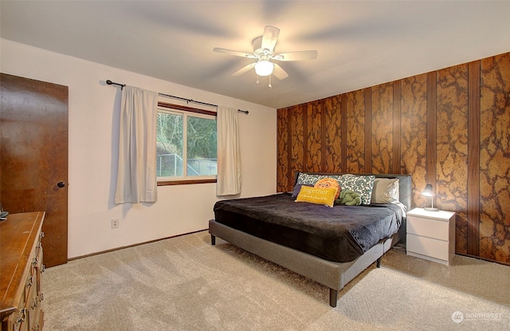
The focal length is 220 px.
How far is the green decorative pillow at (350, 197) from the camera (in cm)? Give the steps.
Edges: (336, 199), (361, 203)
Actual size ≈ 34.9 cm
Apparent size = √((361 − 336)² + (203 − 199)²) = 25 px
Distance = focal length × actual size ÷ apparent size = 220 × 34.9 ÷ 25 = 307.1 cm
